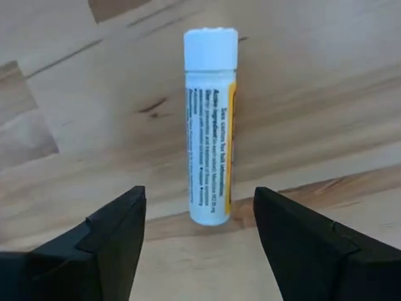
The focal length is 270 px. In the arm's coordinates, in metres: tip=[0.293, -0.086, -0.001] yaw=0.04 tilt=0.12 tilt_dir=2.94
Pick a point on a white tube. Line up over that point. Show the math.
White tube: at (210, 126)
Where the gripper would land: (205, 200)
Offset right in the image ≈ 0.001 m
Offset up in the image ≈ 0.032 m
Image right, in the arm's axes = (cos(yaw), sin(yaw)) = (cos(0.04), sin(0.04)) = (0.999, 0.040)
Image up, in the arm's axes = (-sin(yaw), cos(yaw)) = (-0.040, 0.999)
Move = offset right · image right + offset up · image up = 0.001 · (0.999, 0.040) + 0.032 · (-0.040, 0.999) = (0.000, 0.032) m
Goal = tip + move = (0.293, -0.086) + (0.000, 0.032) = (0.293, -0.054) m
Distance to move = √(0.000² + 0.032²) = 0.032 m
Already lined up (within 0.02 m)? 0.032 ≥ 0.02, so no
